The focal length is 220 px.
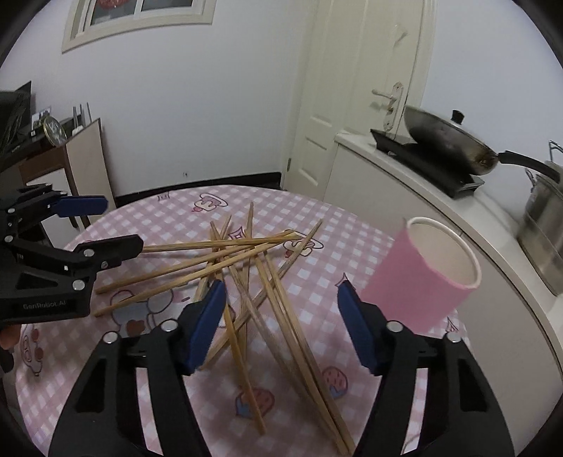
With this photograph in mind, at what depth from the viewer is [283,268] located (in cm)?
23.2

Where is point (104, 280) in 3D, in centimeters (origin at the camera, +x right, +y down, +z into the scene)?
(-19.4, 5.6, 17.6)

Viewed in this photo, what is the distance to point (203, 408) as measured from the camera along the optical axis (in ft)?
0.370

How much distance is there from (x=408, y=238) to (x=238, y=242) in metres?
0.163

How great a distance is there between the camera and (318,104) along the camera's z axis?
4.021ft

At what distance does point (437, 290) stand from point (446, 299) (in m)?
0.013

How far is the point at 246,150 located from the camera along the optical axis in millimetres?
1555

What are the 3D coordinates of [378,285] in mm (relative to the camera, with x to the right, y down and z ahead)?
(81, 47, 164)

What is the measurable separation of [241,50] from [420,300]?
61.23 inches

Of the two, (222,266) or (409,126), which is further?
(409,126)

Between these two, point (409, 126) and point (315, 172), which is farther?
point (315, 172)

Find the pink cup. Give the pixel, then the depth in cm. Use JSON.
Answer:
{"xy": [428, 272], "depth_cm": 11.4}

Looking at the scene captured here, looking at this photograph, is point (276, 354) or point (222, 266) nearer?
point (276, 354)

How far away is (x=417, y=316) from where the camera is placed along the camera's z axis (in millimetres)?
129

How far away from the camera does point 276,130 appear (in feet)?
5.046

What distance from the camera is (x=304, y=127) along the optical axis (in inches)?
55.72

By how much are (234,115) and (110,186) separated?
3.386 feet

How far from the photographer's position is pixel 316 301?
209 millimetres
